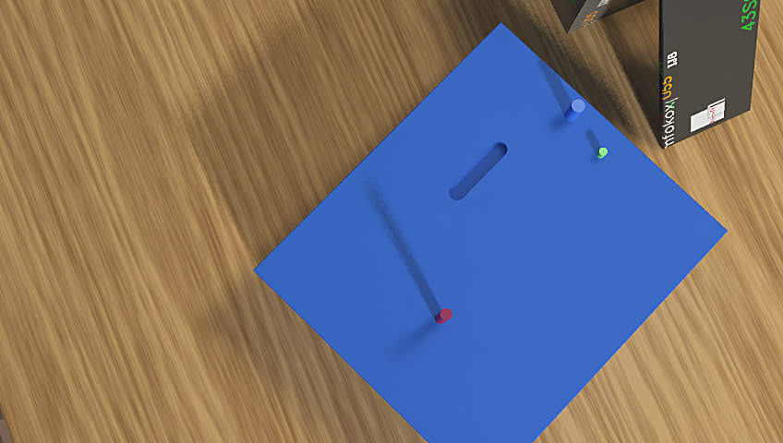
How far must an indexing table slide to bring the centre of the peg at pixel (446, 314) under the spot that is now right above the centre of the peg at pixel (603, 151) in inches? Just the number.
4.7

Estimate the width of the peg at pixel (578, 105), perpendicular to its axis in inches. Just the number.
0.3

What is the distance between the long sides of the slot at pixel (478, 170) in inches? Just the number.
0.3

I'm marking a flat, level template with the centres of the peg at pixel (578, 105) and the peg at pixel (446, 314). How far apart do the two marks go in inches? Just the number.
5.0

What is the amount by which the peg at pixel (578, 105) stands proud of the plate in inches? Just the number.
0.7

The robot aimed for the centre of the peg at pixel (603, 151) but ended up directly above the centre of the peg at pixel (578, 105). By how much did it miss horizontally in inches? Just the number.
1.0

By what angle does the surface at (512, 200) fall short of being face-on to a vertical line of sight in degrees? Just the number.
0

